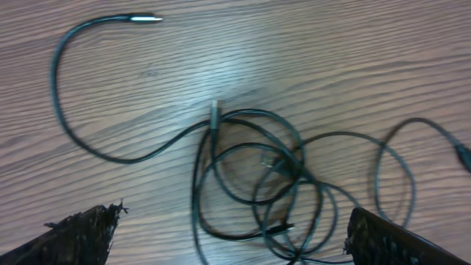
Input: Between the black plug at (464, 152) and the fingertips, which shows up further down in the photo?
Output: the fingertips
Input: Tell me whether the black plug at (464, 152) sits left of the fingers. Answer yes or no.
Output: no
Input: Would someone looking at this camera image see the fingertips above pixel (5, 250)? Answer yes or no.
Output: yes
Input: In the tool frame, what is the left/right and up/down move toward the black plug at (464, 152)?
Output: right: 10.5 inches, down: 2.5 inches
